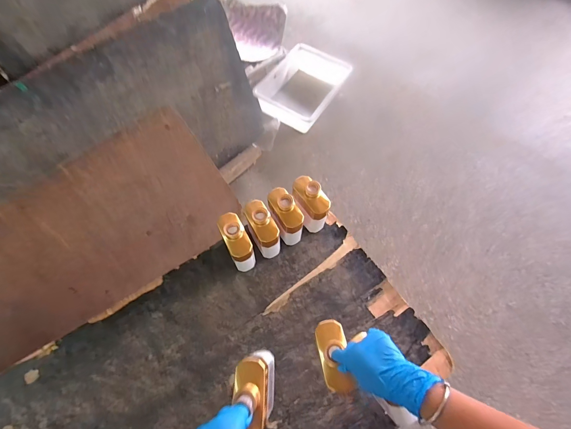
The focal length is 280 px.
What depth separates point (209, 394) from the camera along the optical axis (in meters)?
0.65

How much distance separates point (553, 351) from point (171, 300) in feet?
4.84

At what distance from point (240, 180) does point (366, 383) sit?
1186mm

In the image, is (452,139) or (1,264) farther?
(452,139)

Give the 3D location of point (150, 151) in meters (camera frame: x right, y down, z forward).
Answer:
(-0.506, -0.235, 1.058)

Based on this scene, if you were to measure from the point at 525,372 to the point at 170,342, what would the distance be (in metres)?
1.33

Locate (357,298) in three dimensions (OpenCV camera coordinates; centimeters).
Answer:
(18.7, 21.9, 73.8)

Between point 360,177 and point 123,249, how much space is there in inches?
43.66

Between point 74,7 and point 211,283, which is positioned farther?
point 74,7

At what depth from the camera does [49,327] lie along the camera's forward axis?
1002mm

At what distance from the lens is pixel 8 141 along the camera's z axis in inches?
32.90

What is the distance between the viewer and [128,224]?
1079 millimetres

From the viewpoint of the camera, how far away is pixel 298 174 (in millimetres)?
1461

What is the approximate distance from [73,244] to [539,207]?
2083mm

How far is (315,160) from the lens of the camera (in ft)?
4.96

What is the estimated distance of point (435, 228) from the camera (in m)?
1.34

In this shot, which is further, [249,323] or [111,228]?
[111,228]

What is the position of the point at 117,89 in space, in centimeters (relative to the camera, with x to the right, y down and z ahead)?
(-56.5, -41.9, 94.9)

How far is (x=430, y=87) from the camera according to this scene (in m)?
1.92

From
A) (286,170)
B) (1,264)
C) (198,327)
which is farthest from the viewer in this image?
(286,170)

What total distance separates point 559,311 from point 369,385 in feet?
4.39

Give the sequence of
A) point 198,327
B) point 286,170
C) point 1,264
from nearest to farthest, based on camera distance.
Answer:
point 198,327
point 1,264
point 286,170

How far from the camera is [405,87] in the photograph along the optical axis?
188.3cm
